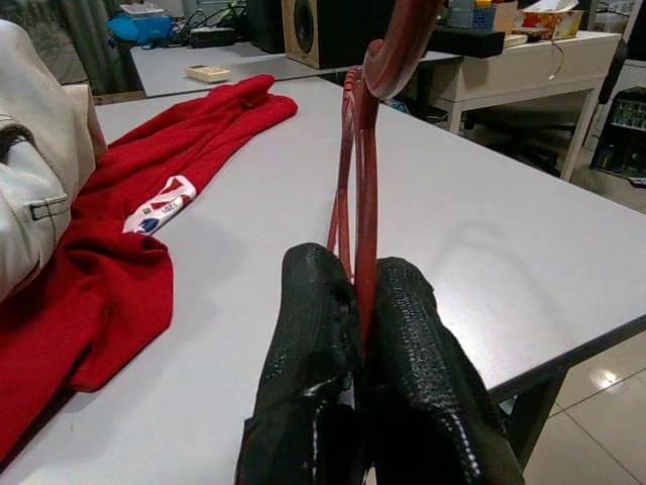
* **foreground pick, pixel 28,428 vs pixel 581,291:** pixel 28,428
* **pixel 460,252 depth from viewpoint:** 29.5 centimetres
* **pixel 276,27 depth (from camera):** 98.1 centimetres
* **Euclidean distance pixel 276,27 to pixel 460,252:** 88.7 centimetres
